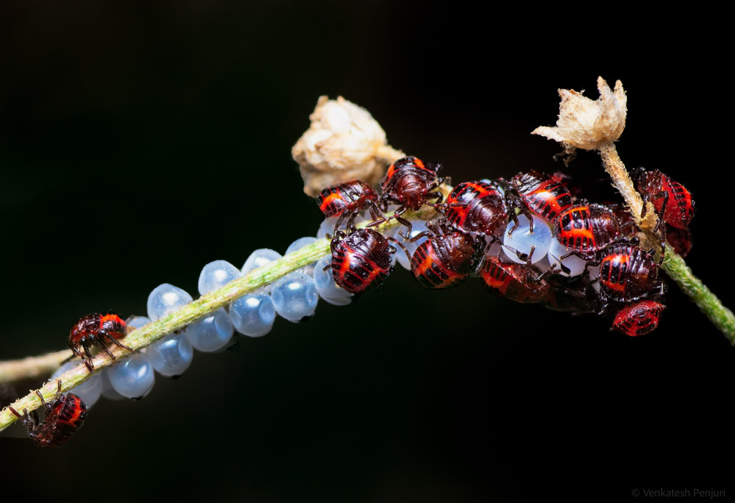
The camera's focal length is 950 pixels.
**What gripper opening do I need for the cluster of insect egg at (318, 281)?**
0.2 cm

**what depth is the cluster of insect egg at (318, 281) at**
2.1 cm

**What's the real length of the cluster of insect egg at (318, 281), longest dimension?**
1.3 cm

